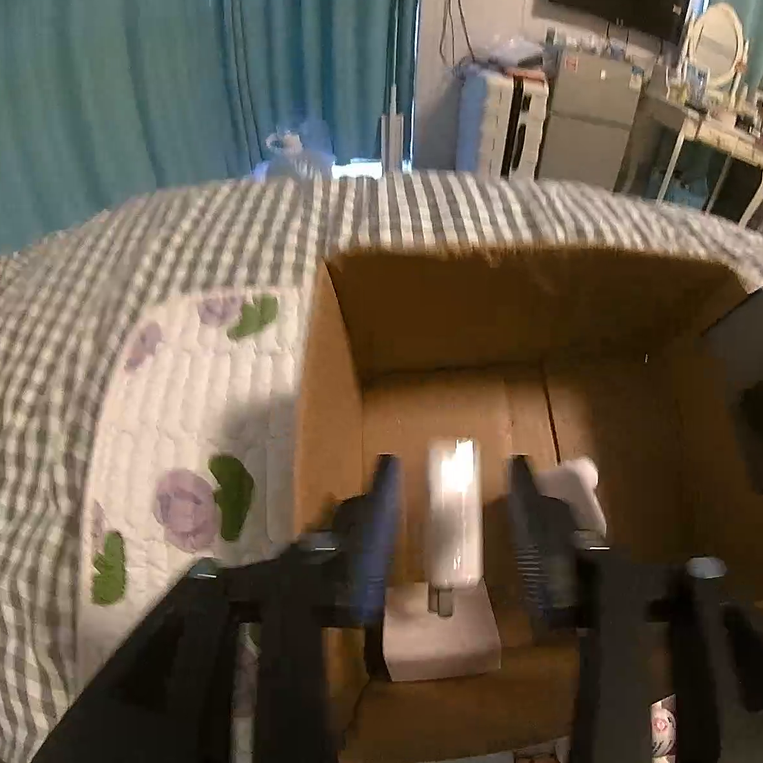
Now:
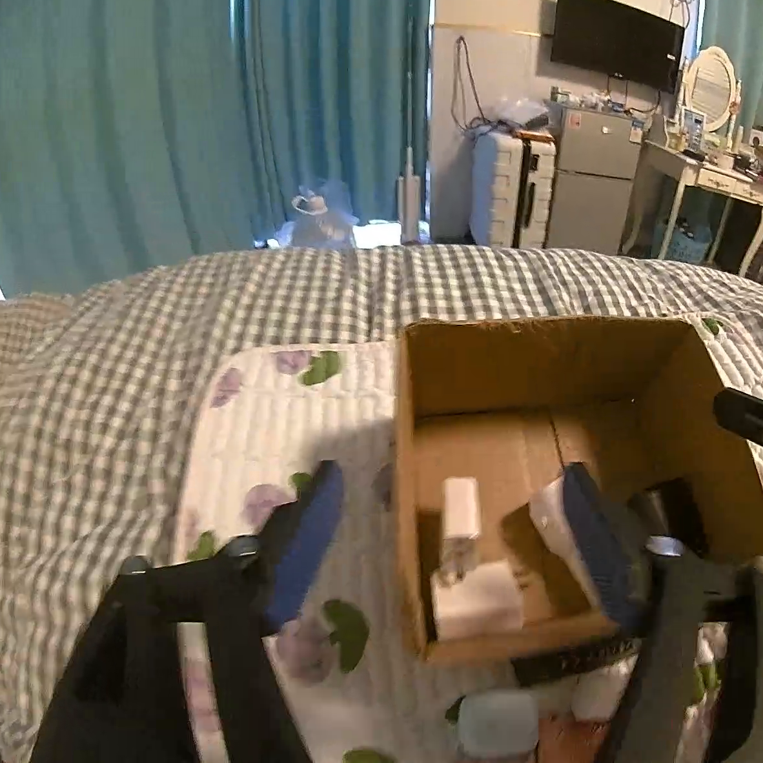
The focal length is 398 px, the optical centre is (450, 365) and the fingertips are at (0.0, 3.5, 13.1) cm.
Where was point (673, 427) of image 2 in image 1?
[697, 396]
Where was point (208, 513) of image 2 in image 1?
[115, 507]
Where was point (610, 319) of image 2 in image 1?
[619, 252]
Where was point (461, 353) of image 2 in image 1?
[419, 292]
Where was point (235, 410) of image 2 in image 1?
[149, 375]
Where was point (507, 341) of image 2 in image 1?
[479, 278]
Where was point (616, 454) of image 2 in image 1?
[624, 426]
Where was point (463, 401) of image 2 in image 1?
[427, 357]
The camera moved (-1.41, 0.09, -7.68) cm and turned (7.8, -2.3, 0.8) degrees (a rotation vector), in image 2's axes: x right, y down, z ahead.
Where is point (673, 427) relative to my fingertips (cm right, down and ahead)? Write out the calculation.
In image 1: (697, 396)
Lens distortion: large, but it mostly cancels out here
Without the rotation = (697, 396) rotated by (-7.8, 2.3, -0.8) degrees = (726, 449)
Shift in x = 726 - 673 = 53 px
Pixels from centre = 726 - 450 = 276 px
Depth = (focal length * move right - pixels from centre * move ahead) / shift = (398 * (-1.41) - 276 * (-7.68)) / 53 = (-561.18 - (-2119.68)) / 53 = 1558.5 / 53 = 29.4 cm
Right of the camera ~ 18.7 cm
Down from the camera ~ 5.1 cm
From the fingertips = (right, down, depth) - fingertips = (18.7, 5.1, 29.4) - (0.0, 3.5, 13.1) = (18.7, 1.6, 16.3) cm
Is that point where the fingertips would close? no
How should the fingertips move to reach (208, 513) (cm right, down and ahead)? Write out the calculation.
In image 1: (115, 507)
Lens distortion: too large to triangulate
Depth by eye ~ 22.7 cm
Right of the camera ~ -16.9 cm
Down from the camera ~ 10.3 cm
From the fingertips = (right, down, depth) - fingertips = (-16.9, 10.3, 22.7) - (0.0, 3.5, 13.1) = (-16.9, 6.8, 9.6) cm
Is that point where the fingertips would close? no
